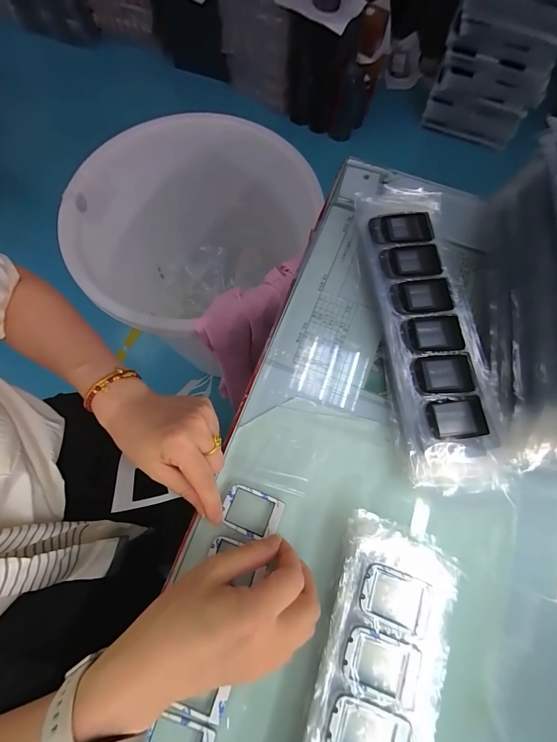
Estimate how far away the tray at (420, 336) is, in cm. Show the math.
Edges: (418, 187), (446, 488)
True span ≈ 31.0 cm
Apparent span = √((446 - 418)² + (488 - 187)²) = 302 px
Focal length ≈ 300 px
Depth = focal length · true span / apparent span = 300 · 31.0 / 302 = 30.8 cm
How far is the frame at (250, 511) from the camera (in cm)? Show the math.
Edges: (223, 502), (278, 525)
True span ≈ 5.2 cm
Apparent span = √((278 - 223)² + (525 - 502)²) = 60 px
Depth = focal length · true span / apparent span = 300 · 5.2 / 60 = 26.0 cm
